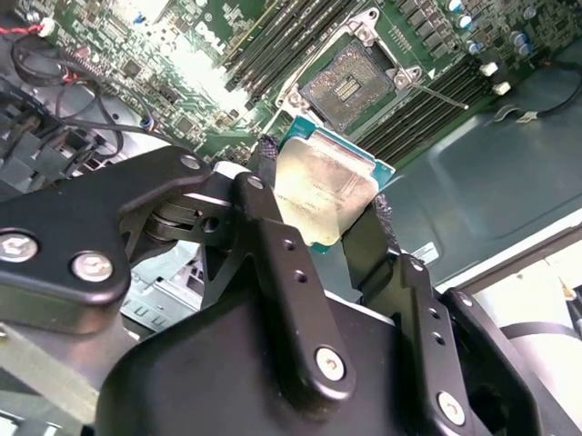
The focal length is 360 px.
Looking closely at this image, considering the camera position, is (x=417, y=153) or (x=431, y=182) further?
(x=417, y=153)

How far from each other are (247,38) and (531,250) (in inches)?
9.22

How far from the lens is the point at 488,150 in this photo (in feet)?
0.88

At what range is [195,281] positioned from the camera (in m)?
0.34

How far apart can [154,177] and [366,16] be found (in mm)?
234

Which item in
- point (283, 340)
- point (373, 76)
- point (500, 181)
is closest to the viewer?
point (283, 340)

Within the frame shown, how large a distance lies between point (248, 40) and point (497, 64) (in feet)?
0.62

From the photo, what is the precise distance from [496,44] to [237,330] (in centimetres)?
29.9

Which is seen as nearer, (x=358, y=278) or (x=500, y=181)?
(x=358, y=278)

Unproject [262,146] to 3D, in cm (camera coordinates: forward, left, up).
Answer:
(13.6, 1.0, 2.6)

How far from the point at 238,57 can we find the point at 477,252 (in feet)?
0.71

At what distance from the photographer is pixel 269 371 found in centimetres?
6.4

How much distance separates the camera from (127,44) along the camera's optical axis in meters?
0.28

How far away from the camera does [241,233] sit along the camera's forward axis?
9.5 centimetres

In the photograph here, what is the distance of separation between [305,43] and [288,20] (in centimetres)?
2.0

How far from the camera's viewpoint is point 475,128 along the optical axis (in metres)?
0.30

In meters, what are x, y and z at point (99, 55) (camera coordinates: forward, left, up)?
(0.282, 0.150, 0.127)

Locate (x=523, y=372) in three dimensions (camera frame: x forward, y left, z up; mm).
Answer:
(91, -59, -40)

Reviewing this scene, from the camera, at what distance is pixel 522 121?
26.0cm

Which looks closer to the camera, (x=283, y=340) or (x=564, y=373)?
(x=283, y=340)

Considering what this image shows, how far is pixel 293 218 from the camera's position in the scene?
15.2 cm

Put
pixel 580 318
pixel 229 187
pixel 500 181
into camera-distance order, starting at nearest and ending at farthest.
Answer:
pixel 229 187, pixel 500 181, pixel 580 318

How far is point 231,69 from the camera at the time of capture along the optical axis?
278 mm
